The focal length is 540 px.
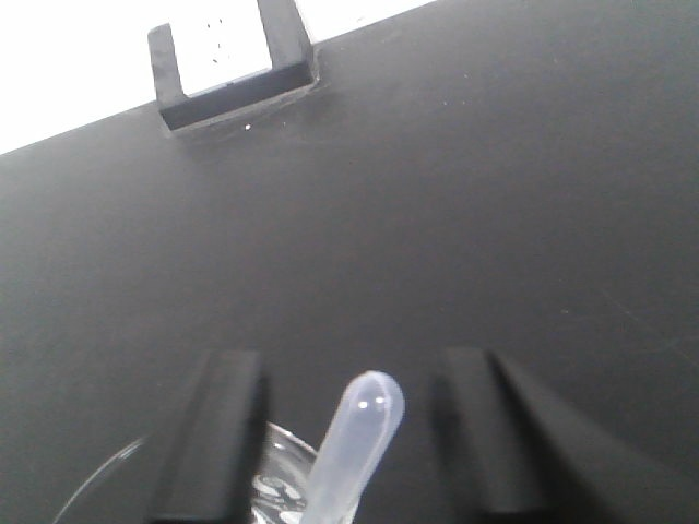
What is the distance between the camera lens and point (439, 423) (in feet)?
0.345

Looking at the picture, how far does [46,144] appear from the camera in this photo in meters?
0.594

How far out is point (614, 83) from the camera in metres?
0.352

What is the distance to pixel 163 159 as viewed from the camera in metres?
0.480

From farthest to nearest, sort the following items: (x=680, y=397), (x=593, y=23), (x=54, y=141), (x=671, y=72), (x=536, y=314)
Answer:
(x=54, y=141)
(x=593, y=23)
(x=671, y=72)
(x=536, y=314)
(x=680, y=397)

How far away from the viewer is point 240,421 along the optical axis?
0.087 metres

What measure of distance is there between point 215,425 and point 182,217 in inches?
13.21

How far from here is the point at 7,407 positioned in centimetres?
31.1

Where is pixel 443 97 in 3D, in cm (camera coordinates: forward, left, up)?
(40.7, -7.2, 11.0)

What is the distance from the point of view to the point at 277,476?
6.33 inches

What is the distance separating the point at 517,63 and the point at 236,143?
9.19 inches

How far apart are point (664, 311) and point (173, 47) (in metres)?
0.468

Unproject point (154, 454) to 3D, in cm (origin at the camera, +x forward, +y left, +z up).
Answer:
(8.0, 2.9, -3.1)

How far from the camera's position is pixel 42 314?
1.203ft

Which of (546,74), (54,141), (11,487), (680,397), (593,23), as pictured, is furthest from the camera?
(54,141)

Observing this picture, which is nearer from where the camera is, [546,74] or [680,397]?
[680,397]

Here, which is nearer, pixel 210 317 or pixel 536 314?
pixel 536 314

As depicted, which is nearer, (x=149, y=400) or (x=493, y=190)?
(x=149, y=400)

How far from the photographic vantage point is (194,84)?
1.627 feet

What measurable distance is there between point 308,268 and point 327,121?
0.165 meters

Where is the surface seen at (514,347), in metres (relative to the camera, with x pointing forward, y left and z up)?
(0.236, -0.073, -0.045)

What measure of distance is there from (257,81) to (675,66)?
32.6cm

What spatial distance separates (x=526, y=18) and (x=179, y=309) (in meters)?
0.365
